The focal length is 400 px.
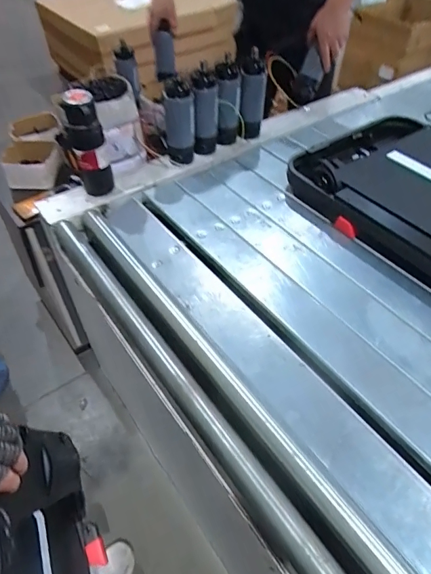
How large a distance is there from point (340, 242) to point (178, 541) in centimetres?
94.2

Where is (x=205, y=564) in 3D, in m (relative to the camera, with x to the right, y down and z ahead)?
(-0.027, 0.751, 1.088)

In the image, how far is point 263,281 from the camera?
83.0 centimetres

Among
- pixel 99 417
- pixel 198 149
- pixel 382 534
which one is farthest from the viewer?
pixel 99 417

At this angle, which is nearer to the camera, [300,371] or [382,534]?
[382,534]

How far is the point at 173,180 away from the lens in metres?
1.075

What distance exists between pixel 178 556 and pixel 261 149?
3.868 feet

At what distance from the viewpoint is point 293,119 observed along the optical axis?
1305 mm

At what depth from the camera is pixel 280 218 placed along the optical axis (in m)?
0.977

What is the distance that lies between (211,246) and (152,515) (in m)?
0.850

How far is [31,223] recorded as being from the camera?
41.50 inches

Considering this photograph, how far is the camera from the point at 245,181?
1.053m

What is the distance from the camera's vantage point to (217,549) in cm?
110.6

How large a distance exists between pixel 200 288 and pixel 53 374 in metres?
0.874

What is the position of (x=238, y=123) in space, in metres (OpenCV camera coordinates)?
(0.067, -0.472, 1.162)

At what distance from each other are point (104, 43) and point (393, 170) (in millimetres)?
2233

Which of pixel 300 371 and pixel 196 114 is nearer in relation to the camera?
pixel 300 371

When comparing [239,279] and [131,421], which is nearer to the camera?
[239,279]

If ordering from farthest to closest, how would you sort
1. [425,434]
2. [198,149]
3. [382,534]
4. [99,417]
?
1. [99,417]
2. [198,149]
3. [425,434]
4. [382,534]

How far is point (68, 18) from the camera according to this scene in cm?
234.4

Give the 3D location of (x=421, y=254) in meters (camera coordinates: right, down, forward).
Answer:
(0.426, -0.066, 0.831)

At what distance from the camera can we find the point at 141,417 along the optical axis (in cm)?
136.2

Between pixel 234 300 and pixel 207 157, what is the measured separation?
536 mm
